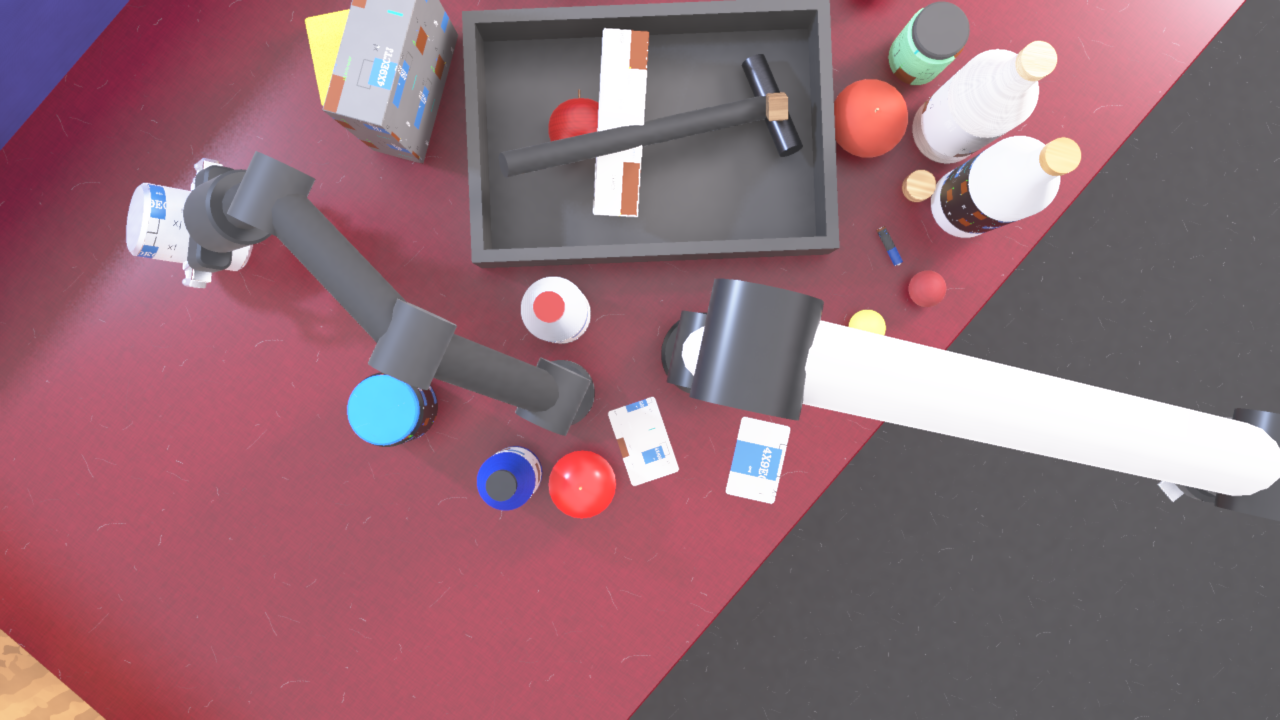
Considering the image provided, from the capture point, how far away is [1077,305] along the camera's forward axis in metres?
2.017

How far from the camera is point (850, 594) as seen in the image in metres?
2.016

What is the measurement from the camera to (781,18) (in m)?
1.257

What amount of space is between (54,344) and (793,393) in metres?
0.948

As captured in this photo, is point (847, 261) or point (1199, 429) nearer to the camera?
point (1199, 429)

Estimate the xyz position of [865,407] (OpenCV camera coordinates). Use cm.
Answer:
(13.9, 2.9, 73.4)

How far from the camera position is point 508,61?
4.268ft

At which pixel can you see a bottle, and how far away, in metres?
(555, 310), 1.123 metres

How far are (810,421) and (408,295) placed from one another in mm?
462

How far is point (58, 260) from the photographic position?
1304 mm

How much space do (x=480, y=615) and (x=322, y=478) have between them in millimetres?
229

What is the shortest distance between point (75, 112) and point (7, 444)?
0.371m

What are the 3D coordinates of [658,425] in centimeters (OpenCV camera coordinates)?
(2.0, 7.2, 130.3)

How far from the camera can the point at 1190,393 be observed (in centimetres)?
201.6

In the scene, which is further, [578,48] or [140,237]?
[578,48]

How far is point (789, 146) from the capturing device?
1256mm

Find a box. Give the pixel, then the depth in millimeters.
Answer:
(392,74), 1093 millimeters

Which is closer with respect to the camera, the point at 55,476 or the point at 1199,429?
the point at 1199,429

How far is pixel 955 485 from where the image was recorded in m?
2.016
